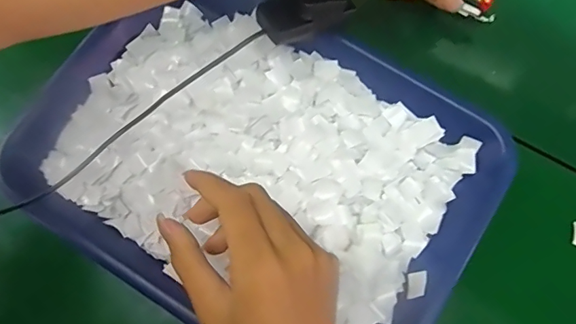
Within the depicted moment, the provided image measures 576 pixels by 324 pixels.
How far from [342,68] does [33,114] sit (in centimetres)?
24.8

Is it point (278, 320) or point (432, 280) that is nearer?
point (278, 320)

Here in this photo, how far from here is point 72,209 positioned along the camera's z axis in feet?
1.161

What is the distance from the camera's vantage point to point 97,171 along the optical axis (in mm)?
360

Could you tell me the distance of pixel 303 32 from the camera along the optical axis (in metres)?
0.330

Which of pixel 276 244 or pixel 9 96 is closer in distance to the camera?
pixel 276 244

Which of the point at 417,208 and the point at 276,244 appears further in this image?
the point at 417,208

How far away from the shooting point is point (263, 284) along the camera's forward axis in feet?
0.707

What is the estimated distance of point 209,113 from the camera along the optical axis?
371 mm

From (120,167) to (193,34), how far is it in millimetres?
131

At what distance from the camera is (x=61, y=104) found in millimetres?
371

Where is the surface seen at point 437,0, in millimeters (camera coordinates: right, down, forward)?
(118, -126, 365)

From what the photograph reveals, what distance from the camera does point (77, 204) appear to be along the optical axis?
0.354 metres

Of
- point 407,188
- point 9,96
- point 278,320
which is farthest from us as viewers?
point 9,96

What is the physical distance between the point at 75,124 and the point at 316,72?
20.1cm

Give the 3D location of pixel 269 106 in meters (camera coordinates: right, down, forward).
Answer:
(-0.015, -0.045, 0.380)

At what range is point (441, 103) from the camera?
363 mm

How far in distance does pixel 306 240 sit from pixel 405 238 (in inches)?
5.12

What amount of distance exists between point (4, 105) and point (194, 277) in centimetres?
29.0

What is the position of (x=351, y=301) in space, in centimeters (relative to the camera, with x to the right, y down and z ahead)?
(4.7, 10.4, 33.3)

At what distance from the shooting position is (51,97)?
36.7cm

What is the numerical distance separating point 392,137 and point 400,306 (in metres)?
0.130

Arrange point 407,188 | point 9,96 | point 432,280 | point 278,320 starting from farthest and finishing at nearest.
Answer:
point 9,96 > point 407,188 > point 432,280 > point 278,320
